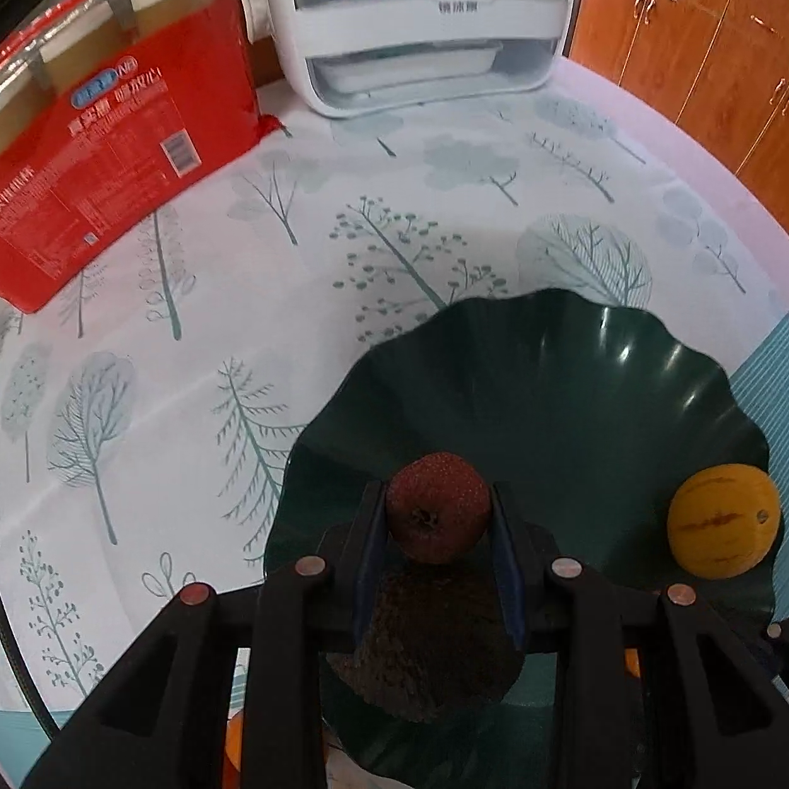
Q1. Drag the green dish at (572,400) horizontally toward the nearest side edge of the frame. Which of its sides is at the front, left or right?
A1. Right.

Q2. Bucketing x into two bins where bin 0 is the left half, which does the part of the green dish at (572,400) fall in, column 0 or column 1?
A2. Column 1.

